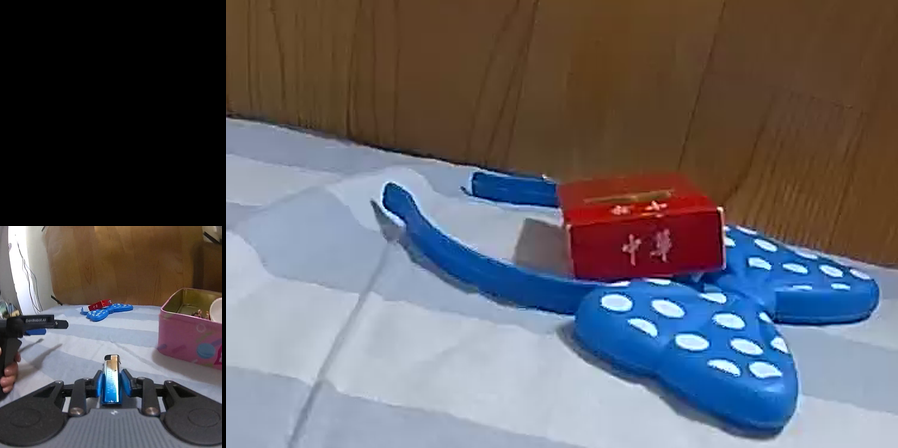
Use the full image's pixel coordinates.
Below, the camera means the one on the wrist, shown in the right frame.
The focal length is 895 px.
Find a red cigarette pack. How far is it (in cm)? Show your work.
Pixel: (640, 246)
Opposite edges: (565, 231), (724, 224)
Size in pixels = √((724 − 565)² + (231 − 224)²) = 159 px
Physical size ≈ 5.5 cm
Distance = focal length × physical size ÷ size in pixels = 895 × 5.5 ÷ 159 = 31.0 cm
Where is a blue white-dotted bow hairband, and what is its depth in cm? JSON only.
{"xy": [703, 341], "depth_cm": 27.9}
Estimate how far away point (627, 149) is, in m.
0.444
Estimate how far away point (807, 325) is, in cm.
34.9
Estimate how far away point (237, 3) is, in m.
0.408
